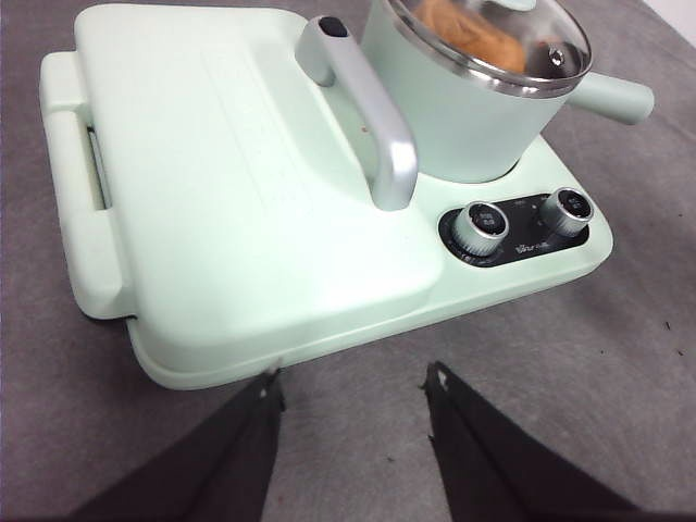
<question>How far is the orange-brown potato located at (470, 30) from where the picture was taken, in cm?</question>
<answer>The orange-brown potato located at (470, 30) sits about 34.2 cm away.</answer>
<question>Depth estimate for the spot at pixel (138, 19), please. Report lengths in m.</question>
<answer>Around 0.327 m.</answer>
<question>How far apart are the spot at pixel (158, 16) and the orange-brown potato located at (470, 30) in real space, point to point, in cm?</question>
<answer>21.2 cm</answer>
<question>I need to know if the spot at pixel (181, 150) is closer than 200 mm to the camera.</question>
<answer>No.</answer>
